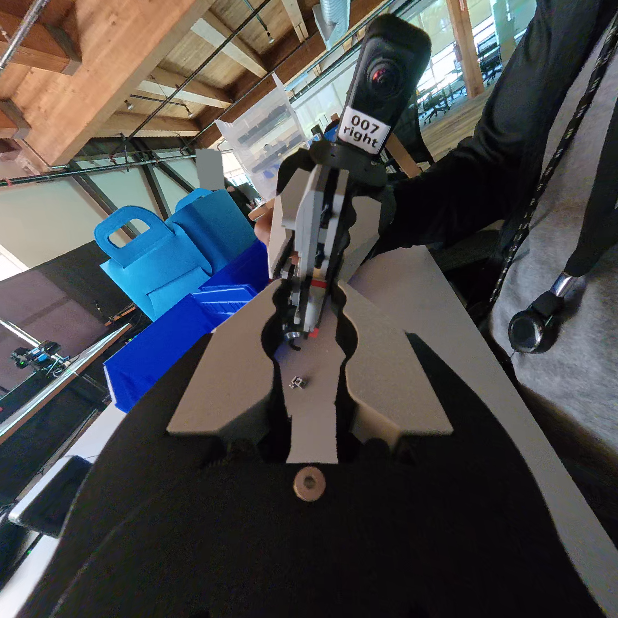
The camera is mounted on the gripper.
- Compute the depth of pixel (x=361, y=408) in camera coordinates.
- 7 centimeters
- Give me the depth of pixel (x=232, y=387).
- 7 centimeters
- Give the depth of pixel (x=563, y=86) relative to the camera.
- 19 centimeters
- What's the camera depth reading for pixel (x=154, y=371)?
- 54 centimeters
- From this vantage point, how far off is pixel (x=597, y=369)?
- 15 centimeters
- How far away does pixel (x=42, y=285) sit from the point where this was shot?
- 328 centimeters
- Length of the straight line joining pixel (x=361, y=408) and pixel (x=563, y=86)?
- 28 centimeters
